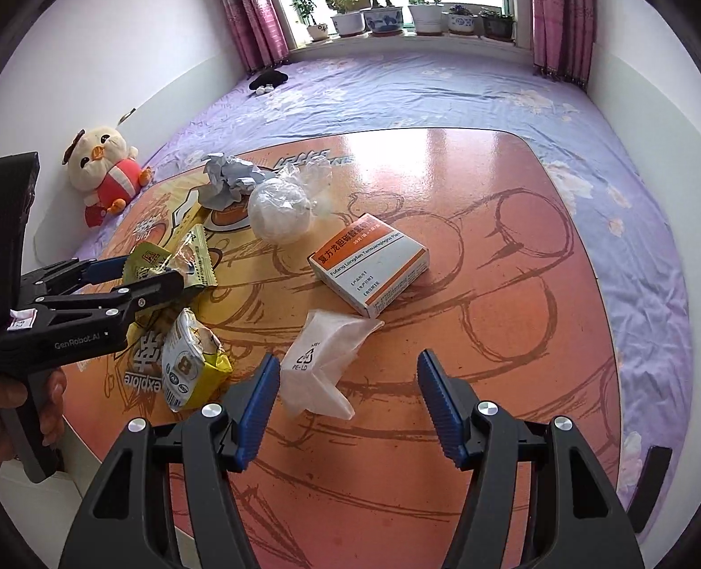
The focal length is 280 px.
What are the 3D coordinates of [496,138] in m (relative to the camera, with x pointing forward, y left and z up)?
(0.226, -0.151, 0.151)

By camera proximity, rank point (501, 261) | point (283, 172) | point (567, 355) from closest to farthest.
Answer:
point (567, 355)
point (501, 261)
point (283, 172)

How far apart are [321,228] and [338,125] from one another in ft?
2.56

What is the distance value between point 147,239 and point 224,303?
0.19 m

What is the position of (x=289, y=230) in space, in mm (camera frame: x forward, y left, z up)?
(170, 39, 34)

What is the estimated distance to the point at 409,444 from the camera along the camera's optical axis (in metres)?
0.11

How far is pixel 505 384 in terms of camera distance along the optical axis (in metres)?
0.11

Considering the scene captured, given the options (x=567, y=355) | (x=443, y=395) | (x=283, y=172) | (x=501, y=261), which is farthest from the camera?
(x=283, y=172)

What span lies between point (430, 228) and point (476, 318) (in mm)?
70

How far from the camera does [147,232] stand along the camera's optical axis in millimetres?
271

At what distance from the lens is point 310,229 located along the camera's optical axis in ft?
0.65

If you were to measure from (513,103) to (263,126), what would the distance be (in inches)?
38.71

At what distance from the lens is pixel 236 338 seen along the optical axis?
16.0 cm

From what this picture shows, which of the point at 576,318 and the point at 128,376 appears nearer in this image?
the point at 576,318

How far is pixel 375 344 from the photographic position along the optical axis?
0.460ft

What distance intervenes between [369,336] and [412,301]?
31 mm

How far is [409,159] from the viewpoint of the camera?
0.734ft

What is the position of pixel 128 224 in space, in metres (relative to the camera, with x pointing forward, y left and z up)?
(0.309, 0.338, 0.092)

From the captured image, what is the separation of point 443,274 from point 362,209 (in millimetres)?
81

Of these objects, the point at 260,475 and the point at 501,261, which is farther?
the point at 501,261

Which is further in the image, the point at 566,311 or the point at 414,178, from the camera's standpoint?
the point at 414,178

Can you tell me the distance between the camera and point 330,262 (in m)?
0.15

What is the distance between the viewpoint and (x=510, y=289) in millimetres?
139
